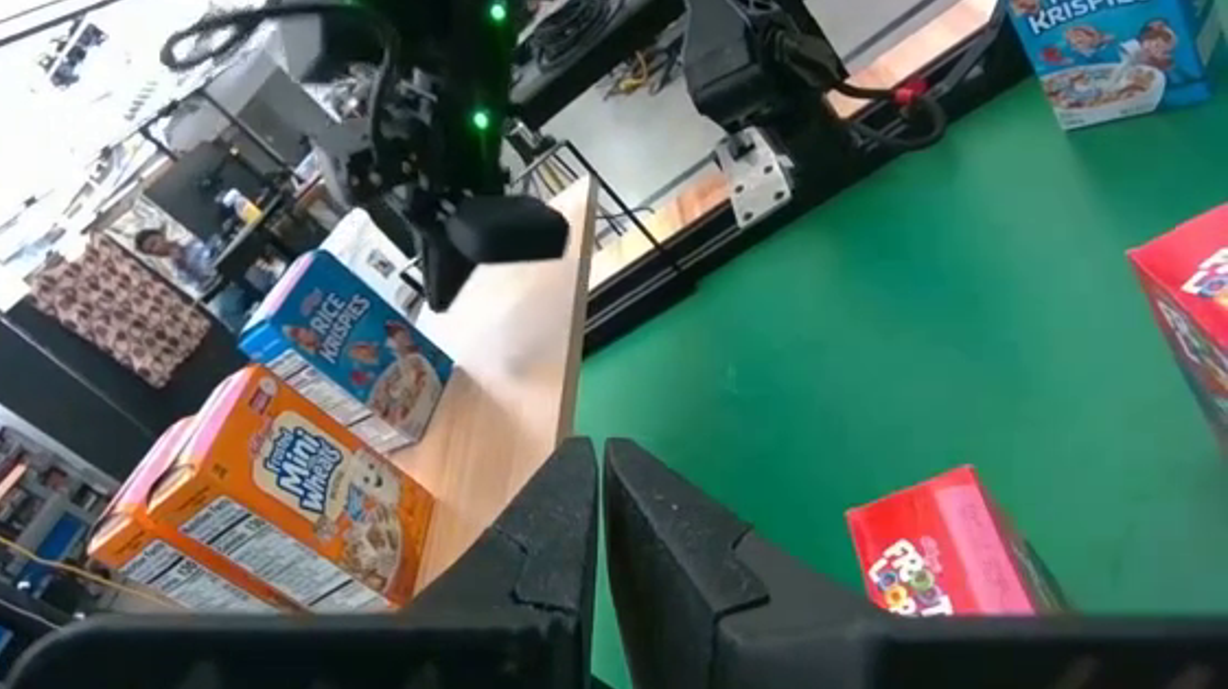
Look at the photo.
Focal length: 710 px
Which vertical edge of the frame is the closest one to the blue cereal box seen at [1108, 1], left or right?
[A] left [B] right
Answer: B
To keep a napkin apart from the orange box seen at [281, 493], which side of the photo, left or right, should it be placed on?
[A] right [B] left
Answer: A
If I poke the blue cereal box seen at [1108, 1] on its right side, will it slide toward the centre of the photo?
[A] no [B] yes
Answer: B
